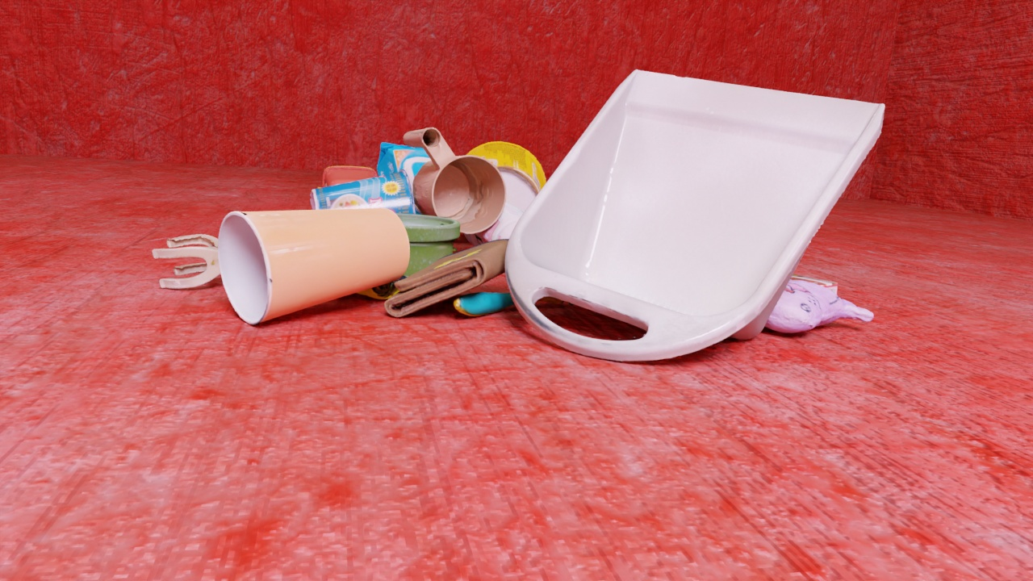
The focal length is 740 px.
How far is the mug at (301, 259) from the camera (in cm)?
54.5
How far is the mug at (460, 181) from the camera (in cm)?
82.7
